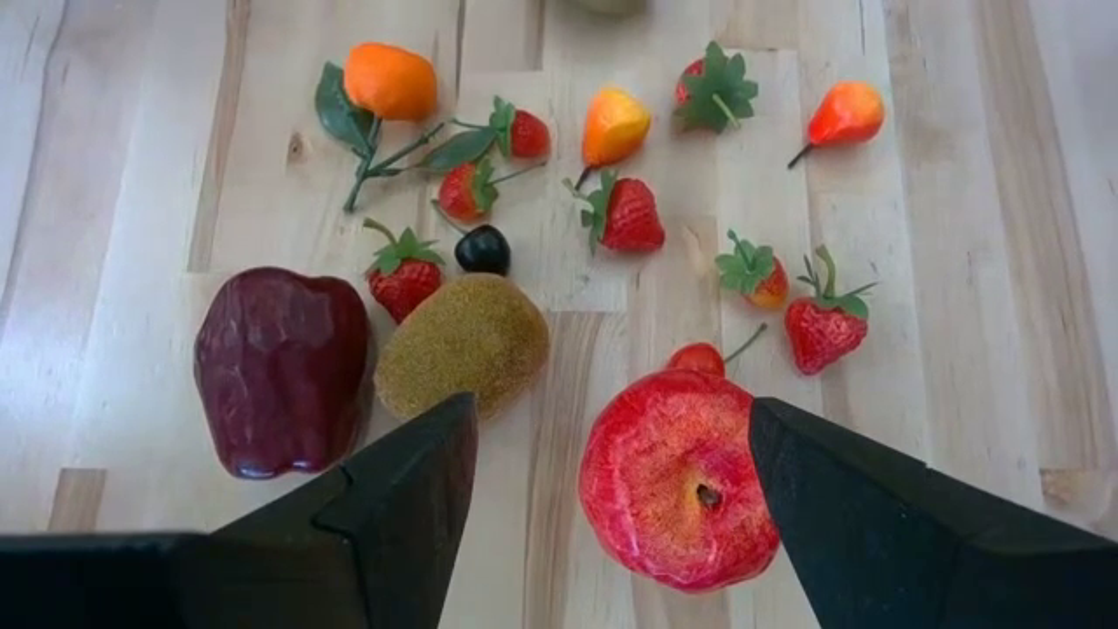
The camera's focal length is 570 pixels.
To move the dark red apple at <669, 486> onto the spot of the dark cherry at <483, 254> by the shortest path, which way does it go in the image, right or left?
(a) right (b) left
(b)

Seen from the camera, does reaching the brown kiwi from its right put the hand between the dark maroon apple at <282, 346> and the brown kiwi?
(a) no (b) yes
(a)

From the camera's view, which way should the dark maroon apple at <282, 346> be slid if it is meant to get closer to the brown kiwi sideways: left or right?
(a) left (b) right
(b)

